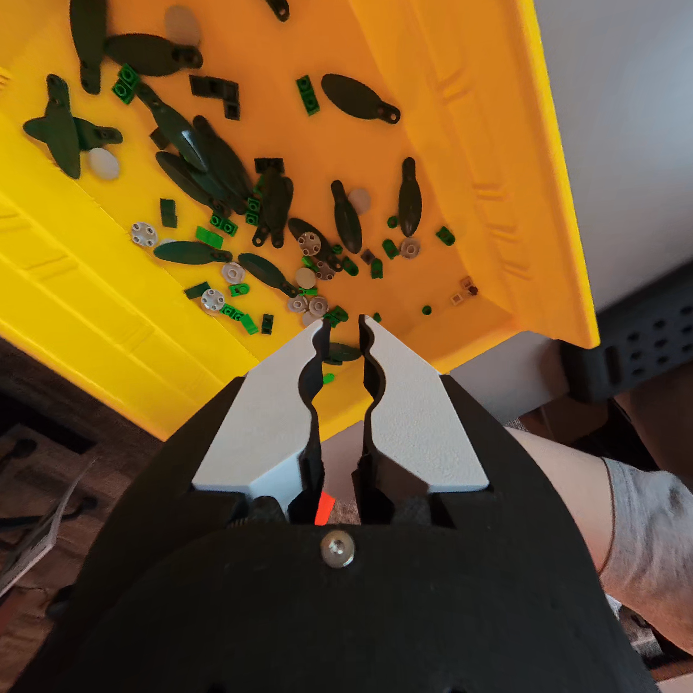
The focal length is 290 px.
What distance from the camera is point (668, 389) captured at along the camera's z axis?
0.297 meters

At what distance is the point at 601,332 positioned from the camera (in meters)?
0.254

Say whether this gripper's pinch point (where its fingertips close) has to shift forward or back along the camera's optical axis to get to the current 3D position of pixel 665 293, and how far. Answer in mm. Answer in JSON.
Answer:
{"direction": "forward", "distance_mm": 89}

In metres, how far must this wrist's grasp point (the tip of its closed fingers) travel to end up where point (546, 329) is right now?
0.125

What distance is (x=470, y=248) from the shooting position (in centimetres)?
20.0

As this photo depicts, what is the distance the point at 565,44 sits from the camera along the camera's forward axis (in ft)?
0.548

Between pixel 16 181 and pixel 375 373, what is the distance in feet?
0.663

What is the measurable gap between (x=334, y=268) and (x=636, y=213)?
23.3cm

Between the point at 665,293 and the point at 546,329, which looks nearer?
the point at 546,329

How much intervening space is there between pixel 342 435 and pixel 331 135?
0.257 meters

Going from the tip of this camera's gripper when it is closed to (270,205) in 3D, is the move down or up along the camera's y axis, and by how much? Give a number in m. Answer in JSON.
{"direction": "up", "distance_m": 0.075}

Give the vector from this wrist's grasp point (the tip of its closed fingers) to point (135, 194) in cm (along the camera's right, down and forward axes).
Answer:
(-13.0, -8.0, 2.7)

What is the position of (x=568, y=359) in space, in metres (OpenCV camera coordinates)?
(0.209, 0.012, 0.274)

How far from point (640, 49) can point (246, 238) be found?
263 millimetres

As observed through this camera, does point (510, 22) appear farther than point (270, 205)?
No

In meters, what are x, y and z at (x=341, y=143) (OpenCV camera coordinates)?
(-0.003, -0.125, 0.178)

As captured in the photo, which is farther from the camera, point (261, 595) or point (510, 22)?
point (510, 22)

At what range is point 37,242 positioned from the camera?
0.140m

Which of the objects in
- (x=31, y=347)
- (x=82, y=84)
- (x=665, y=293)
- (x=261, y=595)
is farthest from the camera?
(x=665, y=293)

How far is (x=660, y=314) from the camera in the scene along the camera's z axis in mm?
244

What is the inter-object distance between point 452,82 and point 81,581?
18.9cm

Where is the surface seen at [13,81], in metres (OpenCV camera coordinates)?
(-0.172, -0.137, 0.150)

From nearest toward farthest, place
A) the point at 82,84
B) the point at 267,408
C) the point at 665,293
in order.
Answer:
the point at 267,408, the point at 82,84, the point at 665,293

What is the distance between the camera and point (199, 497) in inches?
2.44

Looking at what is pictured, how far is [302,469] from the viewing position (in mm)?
71

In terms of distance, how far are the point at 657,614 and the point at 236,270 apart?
0.435m

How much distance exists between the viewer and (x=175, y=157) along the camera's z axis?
6.75 inches
